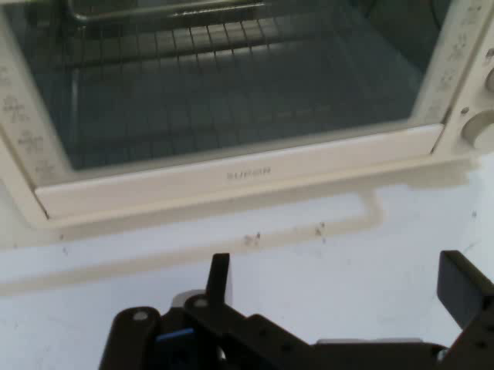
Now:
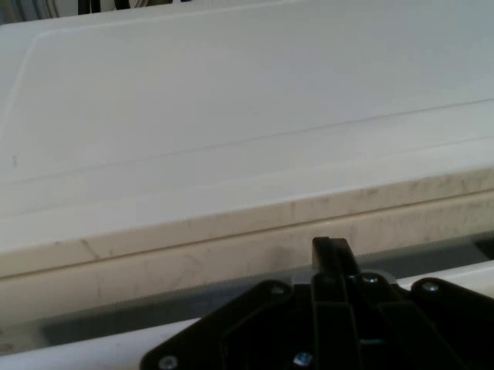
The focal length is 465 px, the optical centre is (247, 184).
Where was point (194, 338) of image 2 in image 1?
on the gripper
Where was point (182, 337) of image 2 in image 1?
on the gripper
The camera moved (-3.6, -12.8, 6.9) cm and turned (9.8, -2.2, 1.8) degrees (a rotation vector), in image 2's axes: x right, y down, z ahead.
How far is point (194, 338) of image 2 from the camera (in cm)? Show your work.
Same point in image 1: it moves with the camera, so can't triangulate
Depth ≈ 10.9 cm
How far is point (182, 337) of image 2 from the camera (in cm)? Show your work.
Same point in image 1: it moves with the camera, so can't triangulate
Depth ≈ 11.0 cm
